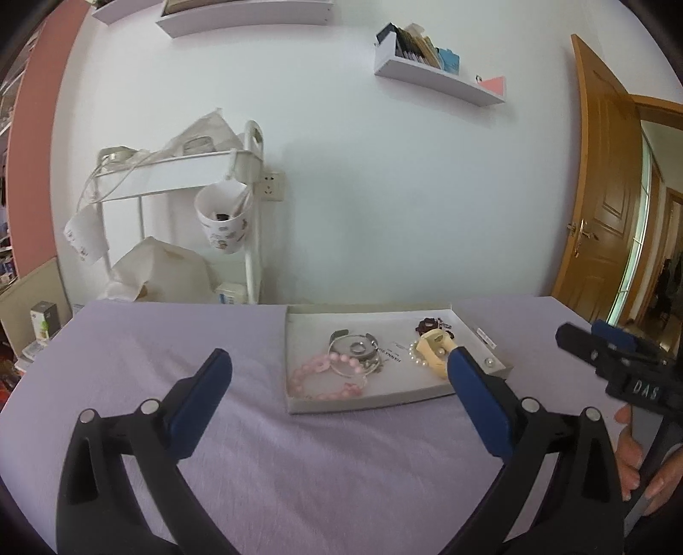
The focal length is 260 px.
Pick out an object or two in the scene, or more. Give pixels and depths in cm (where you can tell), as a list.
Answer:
- pearl strand [416,356]
- lilac tablecloth [170,341]: 31.6 cm
- cup [224,222]: 37.0 cm

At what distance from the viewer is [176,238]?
70.1cm

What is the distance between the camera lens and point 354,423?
0.24 metres

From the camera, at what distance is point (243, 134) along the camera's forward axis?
0.42m

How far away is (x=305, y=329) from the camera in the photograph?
15.14 inches

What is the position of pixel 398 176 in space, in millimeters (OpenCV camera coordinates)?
(178, -308, 738)

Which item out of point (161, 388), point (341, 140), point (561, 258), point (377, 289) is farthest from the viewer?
point (561, 258)

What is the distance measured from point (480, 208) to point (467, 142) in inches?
9.62

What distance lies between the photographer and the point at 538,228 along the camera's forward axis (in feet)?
2.96

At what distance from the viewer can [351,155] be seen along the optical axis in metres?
0.69

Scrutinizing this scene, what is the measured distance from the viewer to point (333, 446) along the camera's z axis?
8.35 inches

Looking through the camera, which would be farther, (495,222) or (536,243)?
(536,243)

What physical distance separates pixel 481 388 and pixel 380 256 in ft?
2.52

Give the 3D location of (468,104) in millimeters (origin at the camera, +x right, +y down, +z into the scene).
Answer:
(435, -589, 664)

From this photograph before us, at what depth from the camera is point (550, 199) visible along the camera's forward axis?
858 mm

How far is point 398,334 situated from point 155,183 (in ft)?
1.66

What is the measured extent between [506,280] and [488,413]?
1.12 m

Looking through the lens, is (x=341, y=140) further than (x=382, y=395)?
Yes
